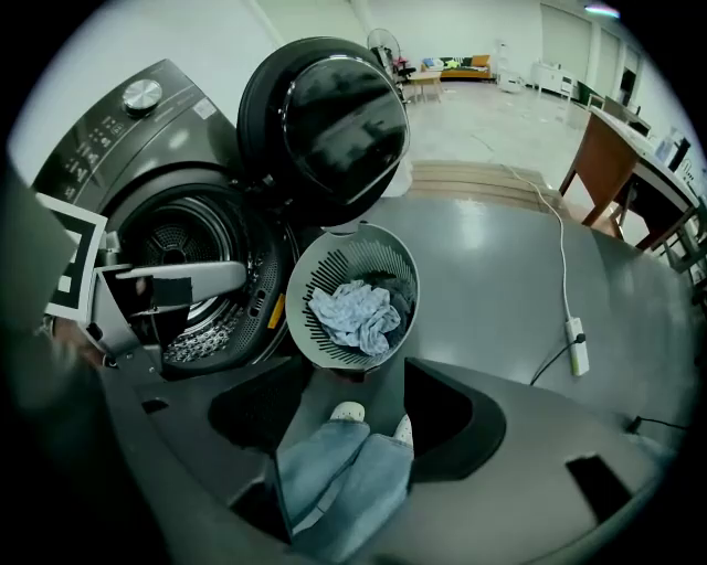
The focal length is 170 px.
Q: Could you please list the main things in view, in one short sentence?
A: I can see an open front-loading laundry machine, a basket with clothes in it, a power strip, a desk and a person's legs.
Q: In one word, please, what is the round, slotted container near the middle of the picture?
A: Basket
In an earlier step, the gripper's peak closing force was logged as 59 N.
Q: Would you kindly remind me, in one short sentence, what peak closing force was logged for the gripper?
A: The gripper's peak closing force was logged as 59 N.
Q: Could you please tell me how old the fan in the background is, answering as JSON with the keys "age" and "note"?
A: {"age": null, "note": "The fan's age can't be told from the photo."}
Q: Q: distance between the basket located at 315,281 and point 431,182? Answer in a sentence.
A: The direct distance between the basket located at 315,281 and point 431,182 works out to 912 mm.
